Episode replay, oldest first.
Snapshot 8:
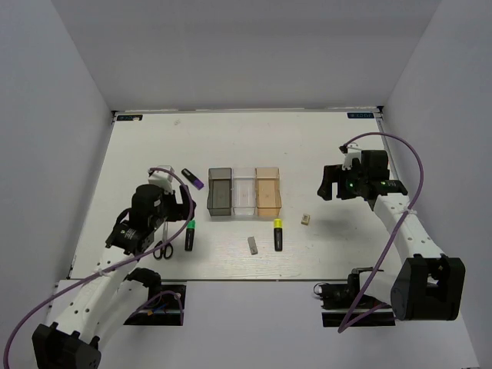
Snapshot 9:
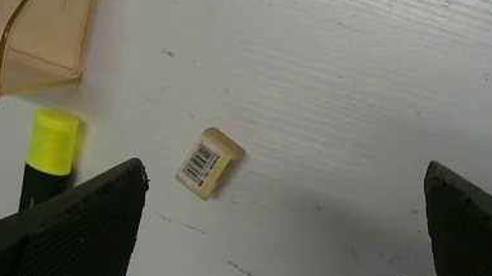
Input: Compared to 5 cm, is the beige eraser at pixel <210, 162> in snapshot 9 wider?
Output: No
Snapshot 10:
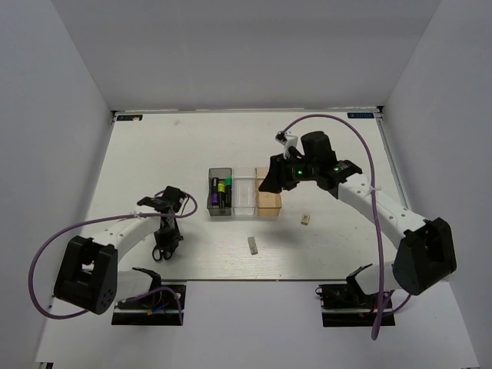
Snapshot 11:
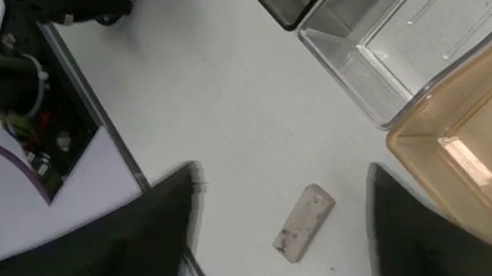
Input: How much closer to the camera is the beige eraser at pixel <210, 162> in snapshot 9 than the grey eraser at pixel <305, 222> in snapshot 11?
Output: 8 cm
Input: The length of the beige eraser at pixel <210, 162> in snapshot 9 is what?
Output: 3 cm
